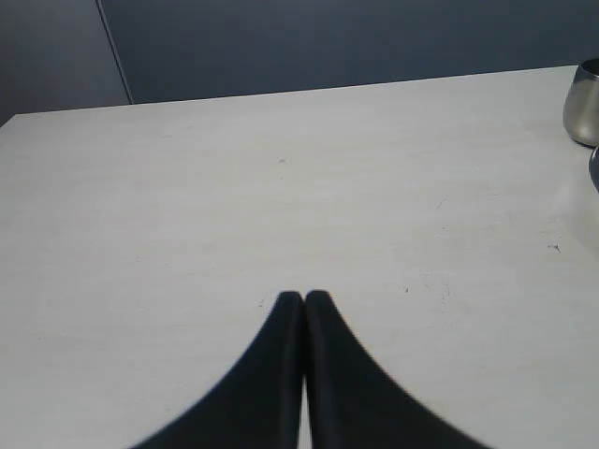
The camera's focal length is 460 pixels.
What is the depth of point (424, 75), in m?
0.967
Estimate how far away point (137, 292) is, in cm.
38.1
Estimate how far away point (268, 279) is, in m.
0.380
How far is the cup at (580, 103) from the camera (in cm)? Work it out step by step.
Physical size ≈ 8.6 cm
Opposite edges: (580, 64), (580, 143)
Size in the image = 143 - 64 = 79 px
Distance from the camera = focal length · physical size / size in the image = 460 · 8.6 / 79 = 50.1 cm
